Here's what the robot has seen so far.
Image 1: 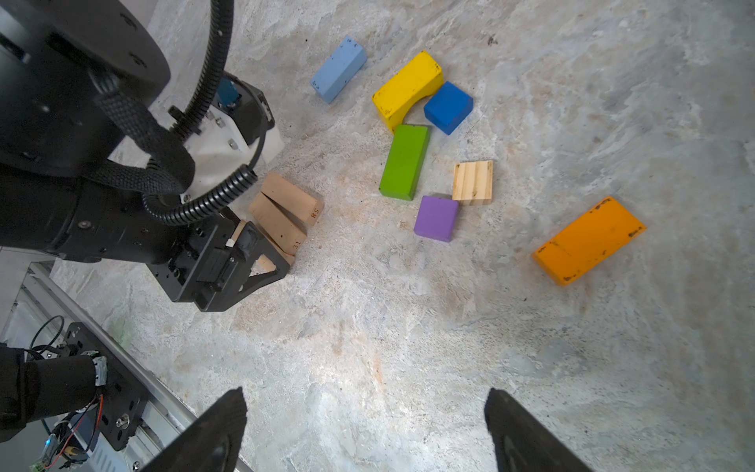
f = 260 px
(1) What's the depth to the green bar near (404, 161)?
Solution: 23.5 cm or so.
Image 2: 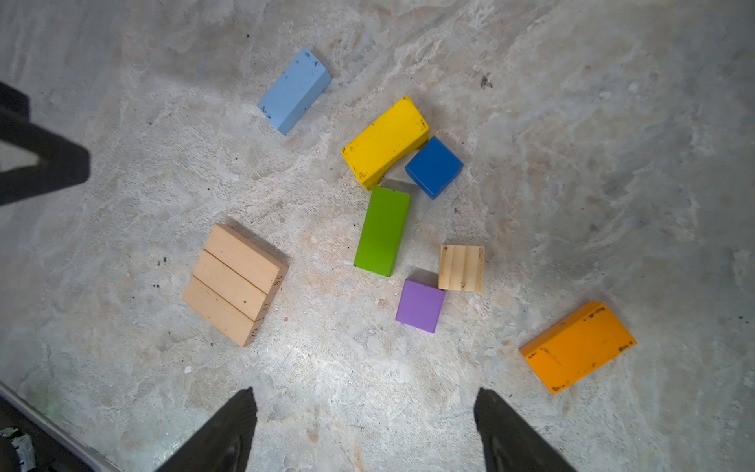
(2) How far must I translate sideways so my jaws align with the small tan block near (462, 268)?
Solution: It's 7.1 cm to the right.
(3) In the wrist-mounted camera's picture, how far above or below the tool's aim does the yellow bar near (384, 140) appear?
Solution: Just 7.1 cm up.
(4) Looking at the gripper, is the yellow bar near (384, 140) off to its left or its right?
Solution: The answer is right.
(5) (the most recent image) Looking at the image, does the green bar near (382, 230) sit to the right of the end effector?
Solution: yes
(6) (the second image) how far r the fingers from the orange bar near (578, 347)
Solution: approx 15.8 cm
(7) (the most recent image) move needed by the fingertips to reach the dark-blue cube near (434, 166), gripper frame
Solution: Should be 5.3 cm to the right, 5.5 cm up and 13.4 cm forward.
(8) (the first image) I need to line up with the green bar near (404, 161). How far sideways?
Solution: For the green bar near (404, 161): 3.9 cm to the right.
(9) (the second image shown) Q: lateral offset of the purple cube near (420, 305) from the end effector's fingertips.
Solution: Maybe 4.3 cm to the right.
